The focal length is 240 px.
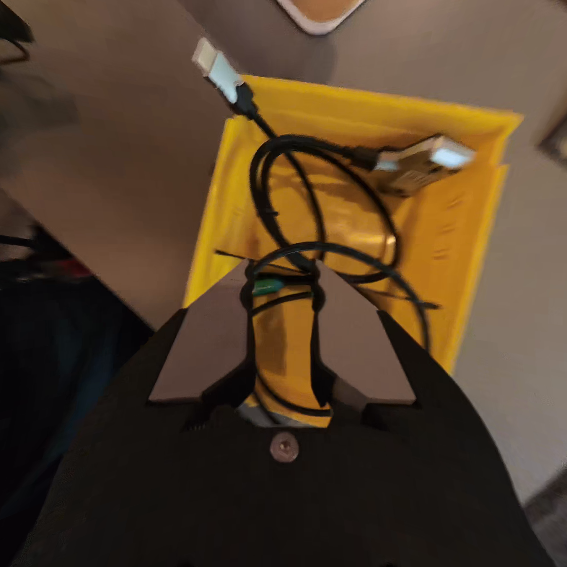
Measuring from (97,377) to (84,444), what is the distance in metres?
0.447

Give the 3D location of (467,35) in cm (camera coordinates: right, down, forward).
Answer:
(20.3, -27.3, 26.2)

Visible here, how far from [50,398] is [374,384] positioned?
0.465 metres

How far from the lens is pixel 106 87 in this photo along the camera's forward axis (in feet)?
1.050

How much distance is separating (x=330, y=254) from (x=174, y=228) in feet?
0.677

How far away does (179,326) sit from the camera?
0.280 feet

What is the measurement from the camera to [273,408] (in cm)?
25.5

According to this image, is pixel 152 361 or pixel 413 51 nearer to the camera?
pixel 152 361

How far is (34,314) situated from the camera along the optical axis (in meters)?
0.343

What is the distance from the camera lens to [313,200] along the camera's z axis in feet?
0.899

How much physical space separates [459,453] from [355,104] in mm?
221

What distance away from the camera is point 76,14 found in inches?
12.70

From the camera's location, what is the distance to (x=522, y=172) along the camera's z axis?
0.257 meters

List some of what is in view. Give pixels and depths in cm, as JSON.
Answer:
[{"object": "green plug", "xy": [267, 286], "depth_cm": 26.6}]

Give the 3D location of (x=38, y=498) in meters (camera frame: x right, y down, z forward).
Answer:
(-0.362, 0.317, 0.352)

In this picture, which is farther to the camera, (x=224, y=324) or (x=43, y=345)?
(x=43, y=345)

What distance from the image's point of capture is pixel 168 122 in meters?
0.310

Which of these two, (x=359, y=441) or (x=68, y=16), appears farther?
(x=68, y=16)
